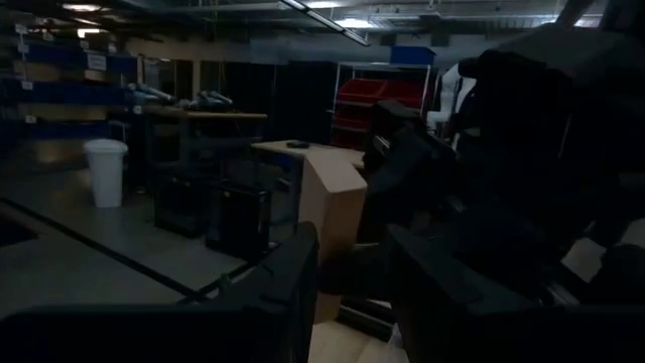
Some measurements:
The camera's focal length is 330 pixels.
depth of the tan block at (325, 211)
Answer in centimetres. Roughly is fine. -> 11 cm
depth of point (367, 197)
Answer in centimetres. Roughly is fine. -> 16 cm
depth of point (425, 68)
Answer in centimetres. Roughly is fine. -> 394 cm
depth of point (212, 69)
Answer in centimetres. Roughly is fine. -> 486 cm
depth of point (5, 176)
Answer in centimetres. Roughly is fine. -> 353 cm
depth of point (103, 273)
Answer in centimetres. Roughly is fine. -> 215 cm
